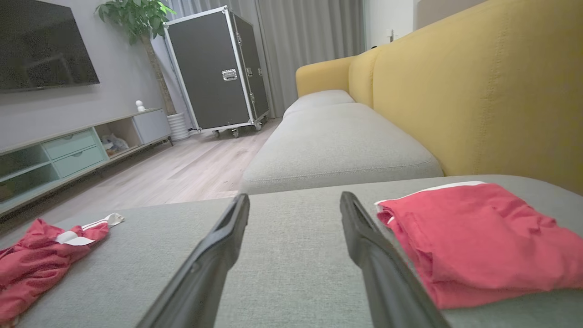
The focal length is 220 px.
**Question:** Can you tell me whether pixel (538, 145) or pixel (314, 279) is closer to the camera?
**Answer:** pixel (314, 279)

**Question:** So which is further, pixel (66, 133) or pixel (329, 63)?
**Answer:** pixel (329, 63)

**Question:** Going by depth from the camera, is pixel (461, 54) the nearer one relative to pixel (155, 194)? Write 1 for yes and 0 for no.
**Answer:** 1

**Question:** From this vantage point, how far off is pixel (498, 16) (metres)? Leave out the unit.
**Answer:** 0.403

